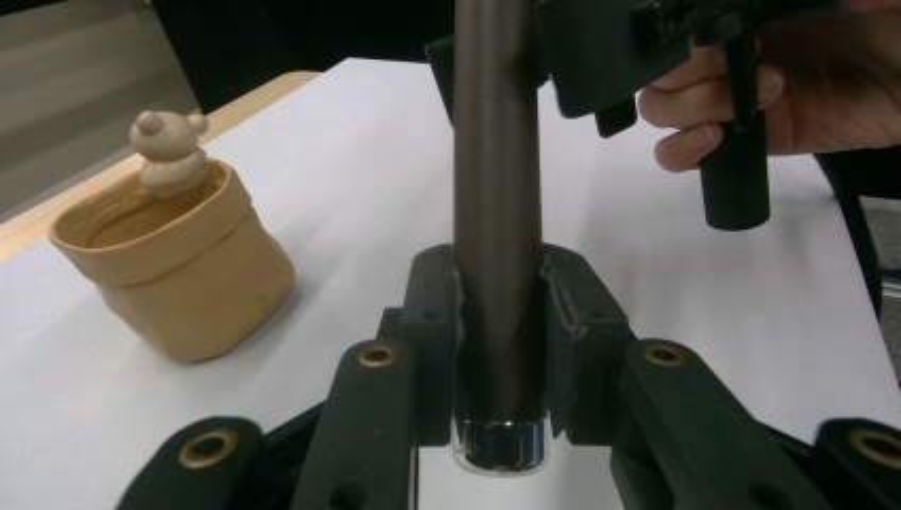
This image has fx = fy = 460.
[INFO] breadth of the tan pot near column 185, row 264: 3.1in.
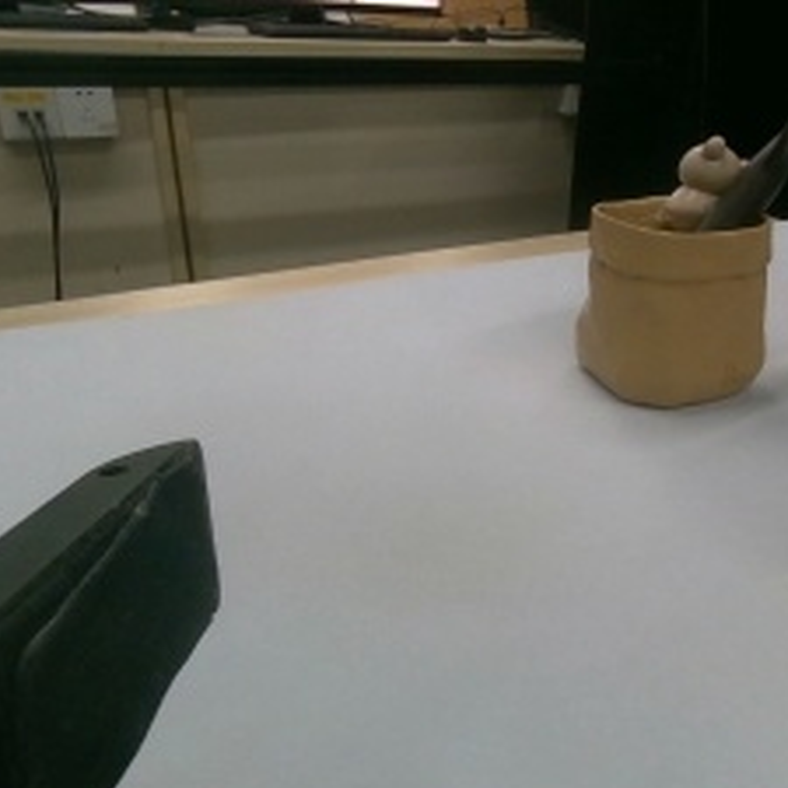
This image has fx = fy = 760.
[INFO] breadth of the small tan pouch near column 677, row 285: 2.9in.
